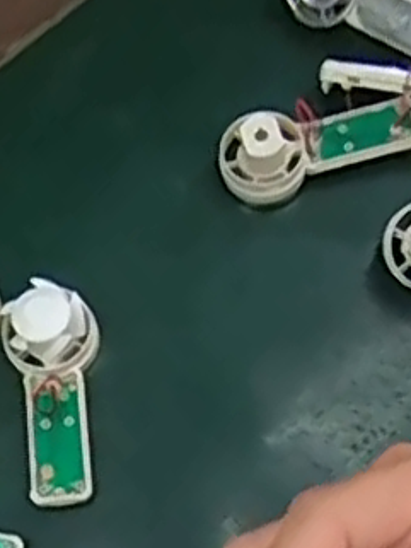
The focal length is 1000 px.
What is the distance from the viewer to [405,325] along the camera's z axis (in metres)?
0.449

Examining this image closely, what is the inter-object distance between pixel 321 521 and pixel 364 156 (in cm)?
26.4

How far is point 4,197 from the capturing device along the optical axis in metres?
0.514

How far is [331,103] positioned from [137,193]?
10.3 centimetres

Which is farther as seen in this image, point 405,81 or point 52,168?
point 52,168

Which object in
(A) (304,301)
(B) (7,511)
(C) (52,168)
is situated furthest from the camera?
(C) (52,168)

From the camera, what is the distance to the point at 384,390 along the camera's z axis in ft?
1.406

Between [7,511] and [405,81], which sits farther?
[405,81]

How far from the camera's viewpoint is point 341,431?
42.0 centimetres

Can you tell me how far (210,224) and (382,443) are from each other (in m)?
0.137

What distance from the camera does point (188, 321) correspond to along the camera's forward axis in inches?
18.54

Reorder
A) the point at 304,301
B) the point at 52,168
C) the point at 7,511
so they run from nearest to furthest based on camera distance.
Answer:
the point at 7,511 → the point at 304,301 → the point at 52,168

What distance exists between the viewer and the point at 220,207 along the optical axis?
19.11 inches

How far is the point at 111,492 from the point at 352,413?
0.107m

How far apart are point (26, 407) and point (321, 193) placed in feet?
0.561

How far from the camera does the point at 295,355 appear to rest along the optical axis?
0.438 meters

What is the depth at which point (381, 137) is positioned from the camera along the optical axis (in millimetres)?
466

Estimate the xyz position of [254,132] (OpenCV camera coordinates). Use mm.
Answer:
(22, -62, 450)

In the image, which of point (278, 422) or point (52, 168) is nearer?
point (278, 422)

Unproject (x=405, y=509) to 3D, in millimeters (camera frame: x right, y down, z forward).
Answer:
(49, 58, 241)

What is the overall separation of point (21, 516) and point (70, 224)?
0.539 feet

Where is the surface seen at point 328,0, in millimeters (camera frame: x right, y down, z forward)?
(59, -129, 494)

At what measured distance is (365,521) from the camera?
236 millimetres
